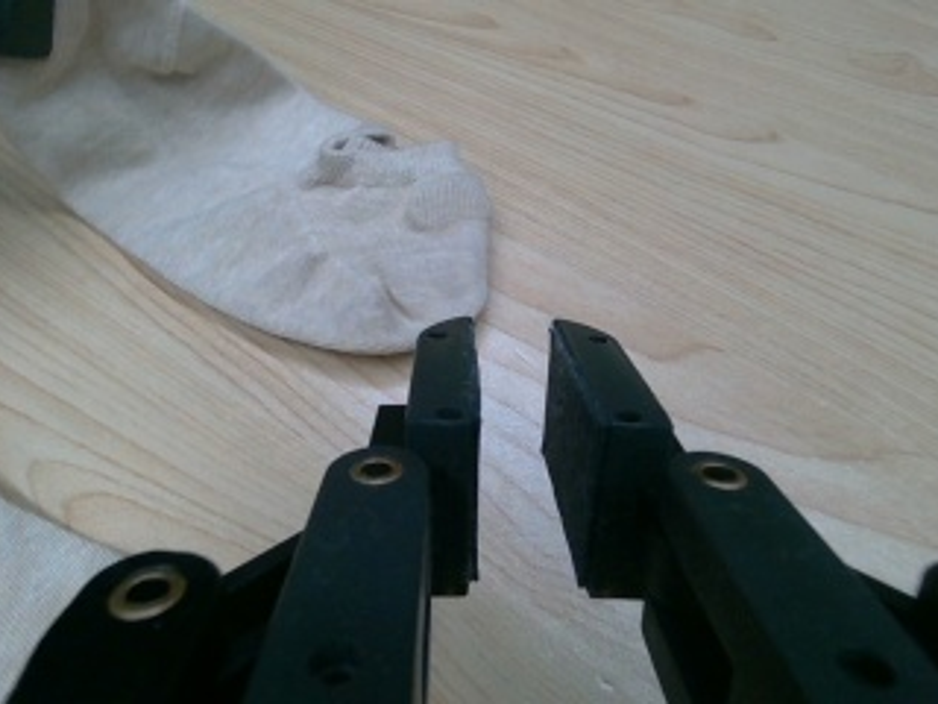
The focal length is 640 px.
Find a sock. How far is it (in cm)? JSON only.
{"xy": [315, 227], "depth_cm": 18.7}
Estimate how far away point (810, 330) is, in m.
0.178
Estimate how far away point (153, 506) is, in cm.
15.0
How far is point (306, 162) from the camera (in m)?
0.201
